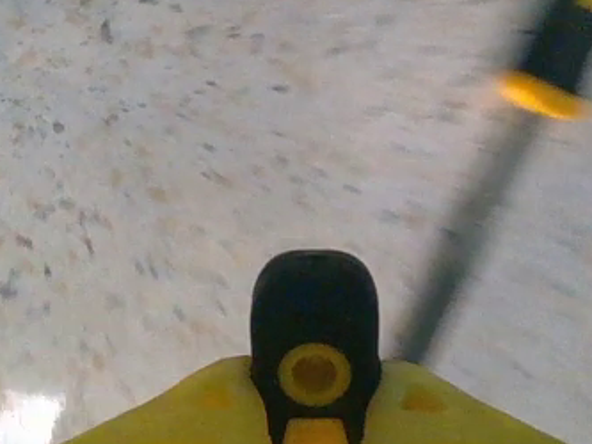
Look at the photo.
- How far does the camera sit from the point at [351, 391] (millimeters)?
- 84 mm
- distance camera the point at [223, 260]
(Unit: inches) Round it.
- 6 in
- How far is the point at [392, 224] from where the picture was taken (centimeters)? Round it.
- 15 cm
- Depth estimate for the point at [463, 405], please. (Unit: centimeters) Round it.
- 8 cm
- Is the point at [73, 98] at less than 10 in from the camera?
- Yep
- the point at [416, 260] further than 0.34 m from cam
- Nope
